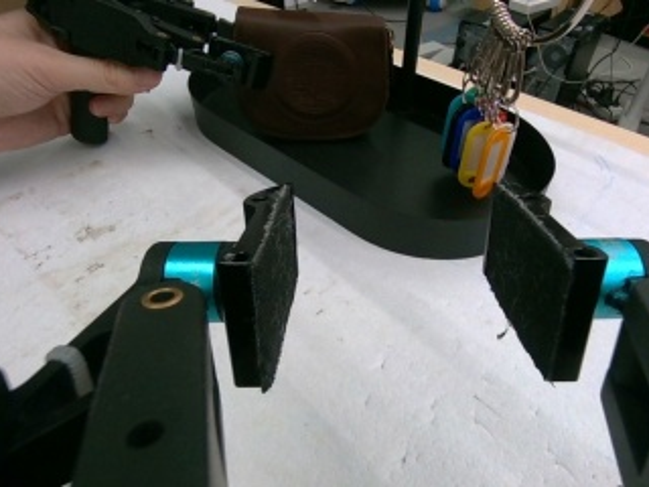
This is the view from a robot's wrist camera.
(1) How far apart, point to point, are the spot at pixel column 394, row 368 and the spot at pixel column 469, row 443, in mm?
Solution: That's roughly 44 millimetres.
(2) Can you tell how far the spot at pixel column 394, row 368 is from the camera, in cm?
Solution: I'd say 20.0 centimetres.
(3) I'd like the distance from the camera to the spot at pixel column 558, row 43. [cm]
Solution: Roughly 143.6 centimetres.
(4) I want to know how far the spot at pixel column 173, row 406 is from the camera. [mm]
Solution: It's roughly 53 millimetres from the lens.
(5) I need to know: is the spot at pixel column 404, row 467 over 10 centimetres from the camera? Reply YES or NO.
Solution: YES
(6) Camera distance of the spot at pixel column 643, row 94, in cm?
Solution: Around 144.9 centimetres.
